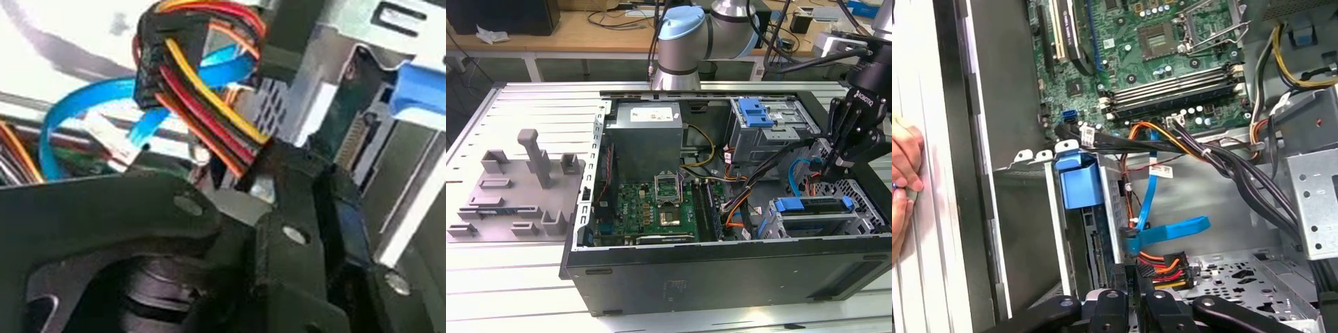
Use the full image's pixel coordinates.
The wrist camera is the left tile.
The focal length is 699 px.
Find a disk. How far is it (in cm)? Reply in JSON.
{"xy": [420, 95], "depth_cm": 17.2}
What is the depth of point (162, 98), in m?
0.165
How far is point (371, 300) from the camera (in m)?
0.125
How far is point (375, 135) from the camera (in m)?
0.184
